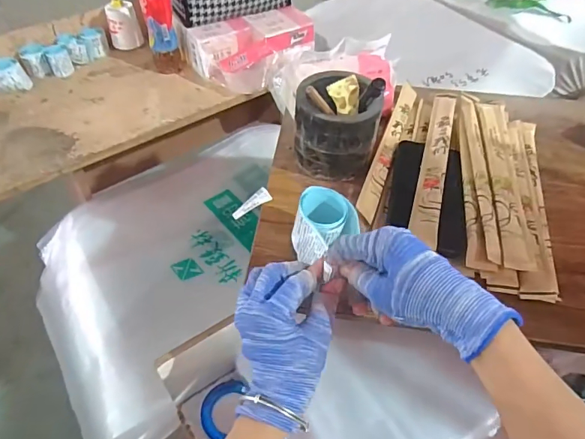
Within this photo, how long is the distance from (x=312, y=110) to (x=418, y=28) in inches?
44.30

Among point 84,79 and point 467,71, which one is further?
point 467,71

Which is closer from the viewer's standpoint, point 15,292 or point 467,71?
point 15,292

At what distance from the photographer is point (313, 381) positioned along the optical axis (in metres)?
0.326

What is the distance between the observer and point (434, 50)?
4.370 feet

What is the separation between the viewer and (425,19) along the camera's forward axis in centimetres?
144.1

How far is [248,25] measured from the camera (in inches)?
39.34

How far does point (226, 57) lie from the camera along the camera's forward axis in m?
0.978

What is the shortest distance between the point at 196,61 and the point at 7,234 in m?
0.814

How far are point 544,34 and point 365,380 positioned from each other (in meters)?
1.553

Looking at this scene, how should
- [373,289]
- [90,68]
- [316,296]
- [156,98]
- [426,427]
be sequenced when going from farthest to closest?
[90,68]
[156,98]
[426,427]
[316,296]
[373,289]

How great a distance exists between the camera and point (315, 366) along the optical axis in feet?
1.077

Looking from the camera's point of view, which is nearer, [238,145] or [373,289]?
[373,289]

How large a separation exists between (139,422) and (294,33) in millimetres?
863

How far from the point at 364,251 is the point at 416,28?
129.5cm

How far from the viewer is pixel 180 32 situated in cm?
101.8

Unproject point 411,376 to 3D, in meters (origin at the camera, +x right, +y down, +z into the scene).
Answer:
(0.124, 0.165, 0.443)

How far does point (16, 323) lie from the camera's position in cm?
104.6

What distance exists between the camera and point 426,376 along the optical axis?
440 millimetres

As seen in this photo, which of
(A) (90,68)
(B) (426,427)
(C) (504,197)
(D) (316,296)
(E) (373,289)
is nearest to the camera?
(E) (373,289)

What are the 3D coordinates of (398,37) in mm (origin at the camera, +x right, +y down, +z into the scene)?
(331, -571, 1350)

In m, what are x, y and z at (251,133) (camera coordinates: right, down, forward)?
(-0.103, -0.212, 1.047)

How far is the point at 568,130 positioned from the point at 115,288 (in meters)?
0.745
